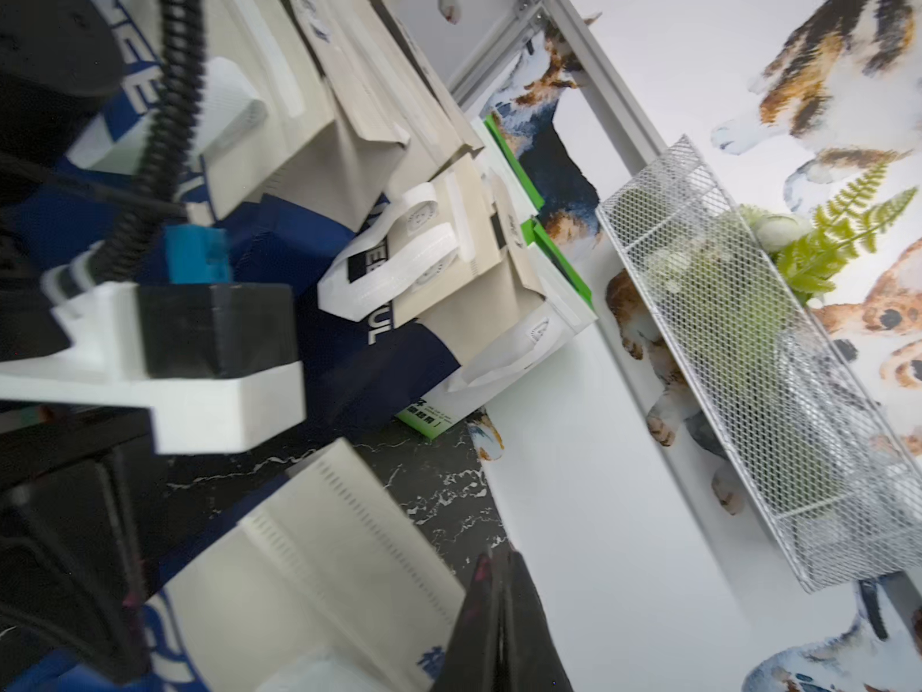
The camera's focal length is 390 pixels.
Prompt: How far in front of the end effector tip, along its axis, is the white handle at 555,330, in centimetres?
Response: About 31.6 cm along the axis.

Prompt: By how much, and which way, is the white handle at 555,330 off to the side of the gripper, in centimetres?
Response: About 5.2 cm to the right, I think.

